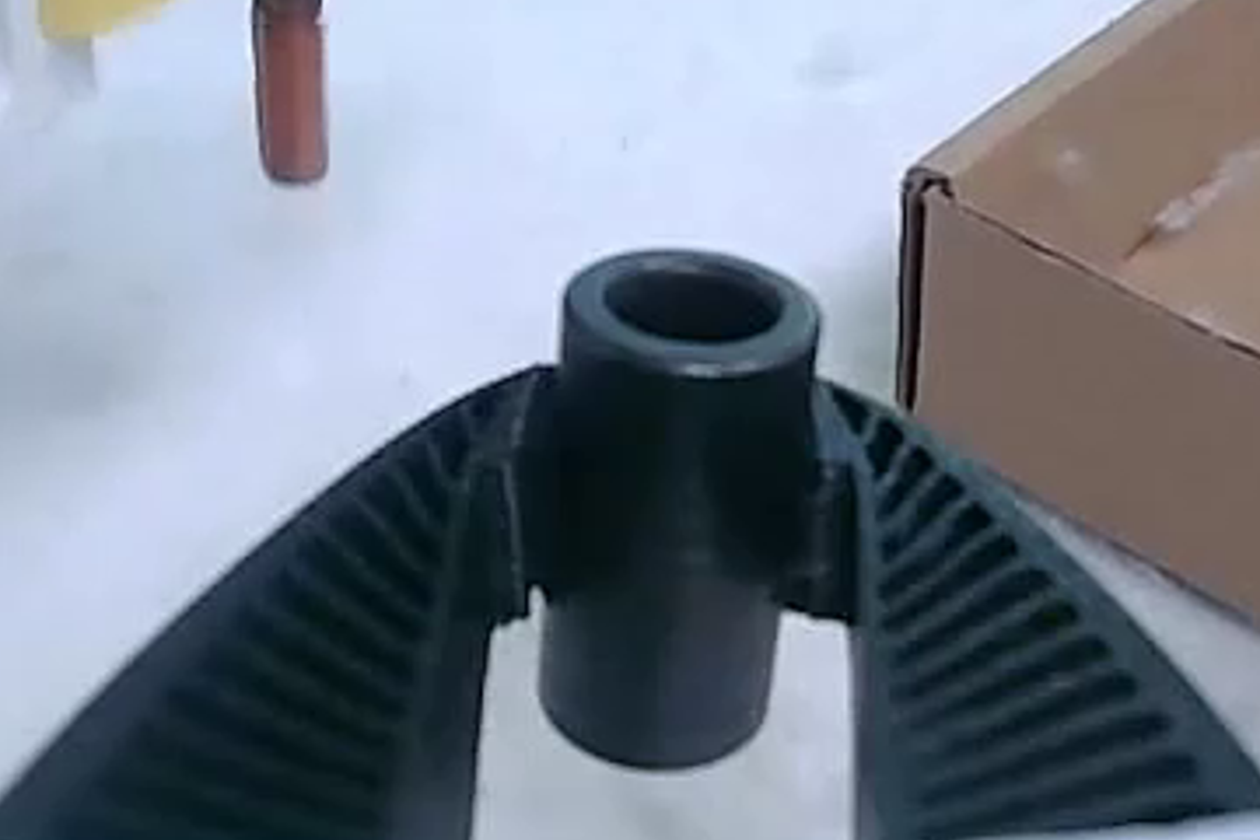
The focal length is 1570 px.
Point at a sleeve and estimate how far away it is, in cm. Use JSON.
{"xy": [666, 596], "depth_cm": 12.3}
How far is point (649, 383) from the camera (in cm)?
11.7
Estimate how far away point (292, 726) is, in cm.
8.9
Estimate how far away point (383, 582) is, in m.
0.102
